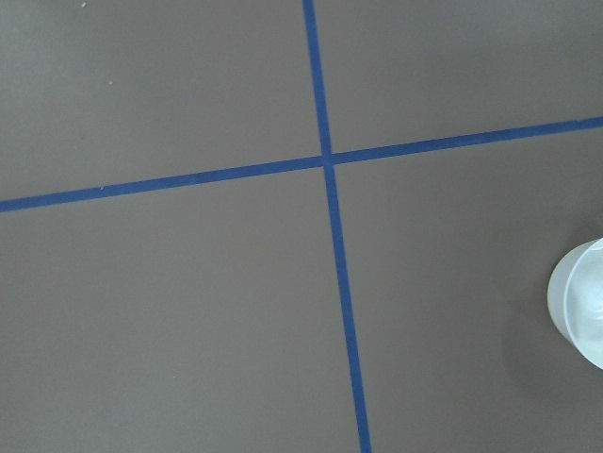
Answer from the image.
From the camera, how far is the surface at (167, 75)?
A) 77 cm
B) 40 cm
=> B
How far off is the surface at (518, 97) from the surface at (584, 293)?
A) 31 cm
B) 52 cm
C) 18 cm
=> C
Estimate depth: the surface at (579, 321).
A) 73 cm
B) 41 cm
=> B
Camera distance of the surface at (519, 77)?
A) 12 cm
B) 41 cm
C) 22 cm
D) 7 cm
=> B
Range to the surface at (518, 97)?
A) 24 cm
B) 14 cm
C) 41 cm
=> C
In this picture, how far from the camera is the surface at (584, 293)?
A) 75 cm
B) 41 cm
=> B
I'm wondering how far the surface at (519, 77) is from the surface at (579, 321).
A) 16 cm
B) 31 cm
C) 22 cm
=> C
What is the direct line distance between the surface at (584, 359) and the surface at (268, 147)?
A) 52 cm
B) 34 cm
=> B
